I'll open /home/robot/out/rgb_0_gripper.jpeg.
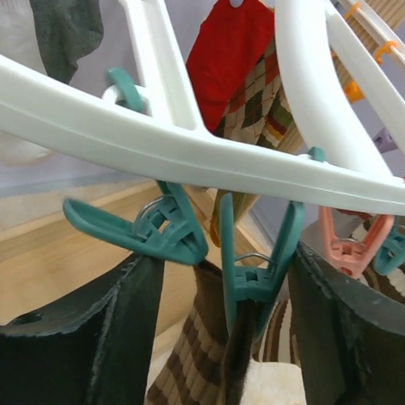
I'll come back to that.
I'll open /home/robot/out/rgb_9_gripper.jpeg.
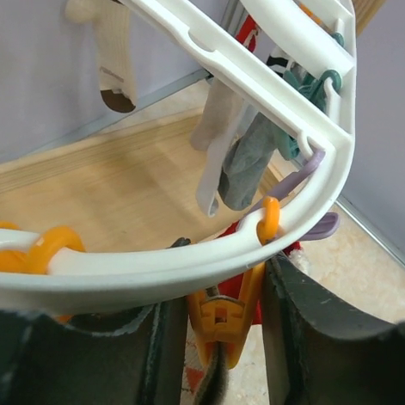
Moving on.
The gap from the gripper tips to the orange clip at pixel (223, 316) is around 3.6 centimeters.
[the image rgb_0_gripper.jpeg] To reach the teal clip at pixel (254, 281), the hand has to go right.
